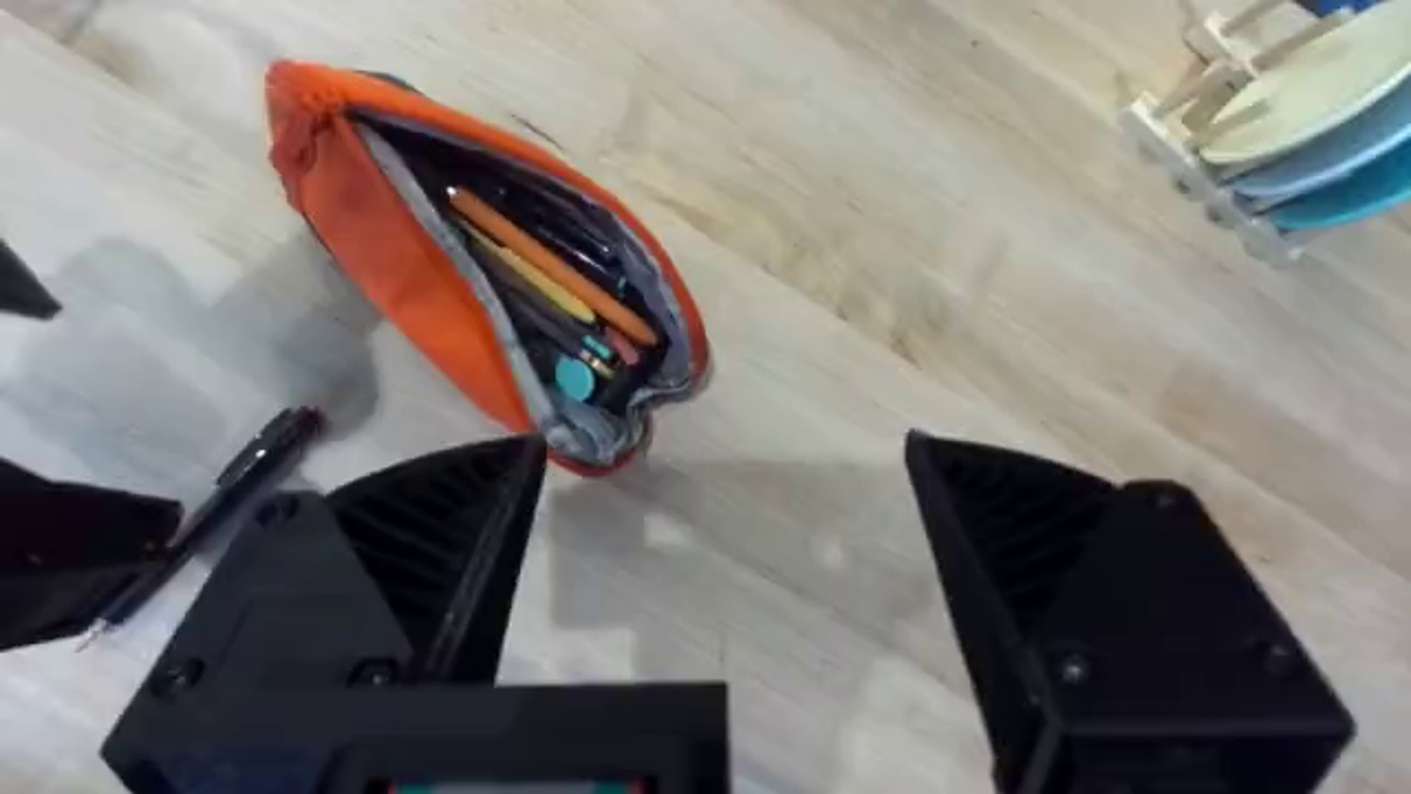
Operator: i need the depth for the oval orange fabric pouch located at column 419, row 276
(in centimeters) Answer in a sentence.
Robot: The oval orange fabric pouch located at column 419, row 276 sits 33.9 centimeters from the camera.
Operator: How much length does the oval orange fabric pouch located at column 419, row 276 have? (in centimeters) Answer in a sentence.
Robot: The overall length of the oval orange fabric pouch located at column 419, row 276 works out to 20.8 centimeters.
